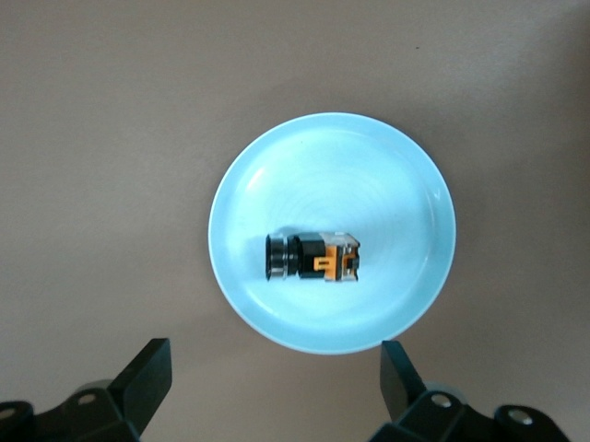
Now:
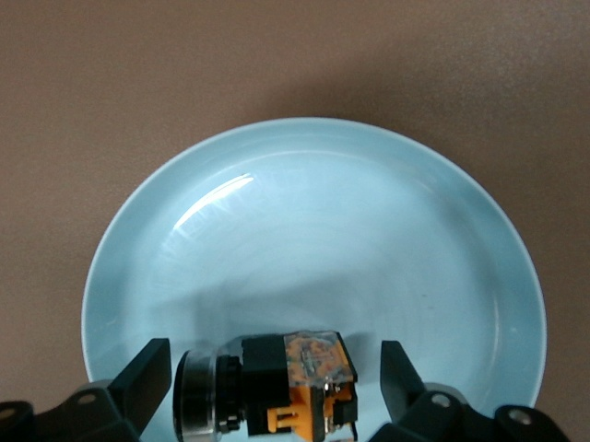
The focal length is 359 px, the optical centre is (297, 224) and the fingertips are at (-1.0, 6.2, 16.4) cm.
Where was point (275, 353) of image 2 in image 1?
[316, 235]
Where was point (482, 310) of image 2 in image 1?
[426, 221]
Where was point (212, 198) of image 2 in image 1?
[282, 154]
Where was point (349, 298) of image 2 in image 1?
[354, 214]
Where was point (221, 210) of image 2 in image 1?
[287, 161]
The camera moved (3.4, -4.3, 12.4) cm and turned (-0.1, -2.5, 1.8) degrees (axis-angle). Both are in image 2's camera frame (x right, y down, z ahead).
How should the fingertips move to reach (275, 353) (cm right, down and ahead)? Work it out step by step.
Same point in image 1: (316, 235)
Lens distortion: small
With the camera's turn undone = (316, 235) rotated by (0.1, 2.5, -1.8) degrees = (332, 234)
Disparity in y = 234 − 353 = -119 px
Pixels from centre = 234 − 224 = 10 px
Depth = (focal length × move down − pixels from centre × move ahead) / disparity = (359 × (-4.3) − 10 × 12.4) / (-119) = (-1543.7 − 124) / (-119) = -1667.7 / (-119) = 14.0 cm
Right of the camera = (x − centre x) × depth / focal length = (275 − 297) × 14.0 / 359 = -0.9 cm
Down from the camera = (y − centre y) × depth / focal length = (353 − 224) × 14.0 / 359 = 5.0 cm
Offset = (right, down, depth) − fingertips = (-0.9, 5.0, 14.0) − (-1.0, 6.2, 16.4) = (0.1, -1.2, -2.4) cm
Between the fingers? maybe
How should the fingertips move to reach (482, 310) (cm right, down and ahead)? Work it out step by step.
Same point in image 1: (426, 221)
Lens distortion: small
With the camera's turn undone = (426, 221) rotated by (0.1, 2.5, -1.8) degrees = (444, 216)
Disparity in y = 216 − 310 = -94 px
Pixels from centre = 216 − 224 = -8 px
Depth = (focal length × move down − pixels from centre × move ahead) / disparity = (359 × (-4.3) − (-8) × 12.4) / (-94) = (-1543.7 − (-99.2)) / (-94) = -1444.5 / (-94) = 15.4 cm
Right of the camera = (x − centre x) × depth / focal length = (482 − 297) × 15.4 / 359 = 7.9 cm
Down from the camera = (y − centre y) × depth / focal length = (310 − 224) × 15.4 / 359 = 3.7 cm
Offset = (right, down, depth) − fingertips = (7.9, 3.7, 15.4) − (-1.0, 6.2, 16.4) = (8.9, -2.5, -1.0) cm
Between the fingers? no
